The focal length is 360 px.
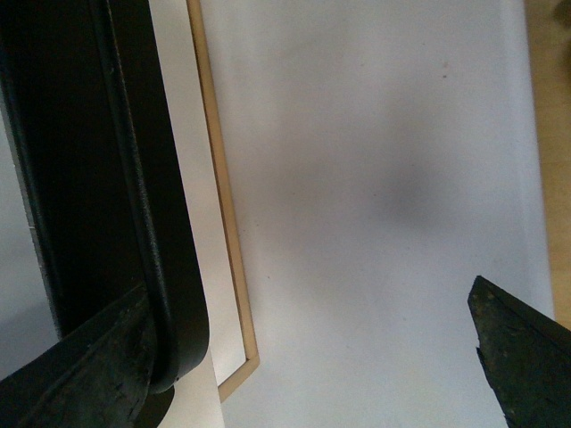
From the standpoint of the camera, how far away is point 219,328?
9.78 inches

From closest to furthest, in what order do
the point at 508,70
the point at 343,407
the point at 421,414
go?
the point at 508,70, the point at 421,414, the point at 343,407

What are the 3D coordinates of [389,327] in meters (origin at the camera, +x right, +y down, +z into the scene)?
(0.067, 0.069, 0.227)

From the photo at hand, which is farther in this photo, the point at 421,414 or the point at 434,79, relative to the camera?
the point at 421,414

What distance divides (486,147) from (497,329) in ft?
0.423

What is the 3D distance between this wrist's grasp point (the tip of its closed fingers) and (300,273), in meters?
0.153

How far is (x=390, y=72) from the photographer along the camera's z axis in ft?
0.666

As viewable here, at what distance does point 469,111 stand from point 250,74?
14.4 cm

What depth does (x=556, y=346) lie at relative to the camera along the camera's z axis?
71 millimetres

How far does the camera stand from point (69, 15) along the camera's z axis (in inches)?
3.32

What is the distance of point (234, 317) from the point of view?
26.3cm

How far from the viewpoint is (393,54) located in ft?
0.659

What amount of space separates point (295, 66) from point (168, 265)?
0.602 ft

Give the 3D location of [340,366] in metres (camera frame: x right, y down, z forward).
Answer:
(0.039, 0.104, 0.249)

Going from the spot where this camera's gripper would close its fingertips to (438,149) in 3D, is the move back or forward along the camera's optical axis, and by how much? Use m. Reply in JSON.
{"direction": "forward", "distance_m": 0.095}

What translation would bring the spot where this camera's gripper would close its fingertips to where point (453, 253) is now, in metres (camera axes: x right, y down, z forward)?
(0.085, 0.001, 0.099)

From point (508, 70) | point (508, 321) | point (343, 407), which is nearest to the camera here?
point (508, 321)

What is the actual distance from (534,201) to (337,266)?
11.6 cm

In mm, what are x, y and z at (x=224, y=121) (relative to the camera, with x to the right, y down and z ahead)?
(-45, -73, 266)

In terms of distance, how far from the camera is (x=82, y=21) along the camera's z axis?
0.085 meters

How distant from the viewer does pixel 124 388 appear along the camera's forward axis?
3.08 inches

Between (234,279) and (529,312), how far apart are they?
0.212 meters

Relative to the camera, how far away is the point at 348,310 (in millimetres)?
239

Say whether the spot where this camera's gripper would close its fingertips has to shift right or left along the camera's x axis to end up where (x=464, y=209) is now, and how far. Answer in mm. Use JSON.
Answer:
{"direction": "right", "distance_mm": 88}

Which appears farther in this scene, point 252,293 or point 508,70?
point 252,293

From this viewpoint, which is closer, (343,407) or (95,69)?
(95,69)

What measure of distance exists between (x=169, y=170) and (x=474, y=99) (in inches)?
6.54
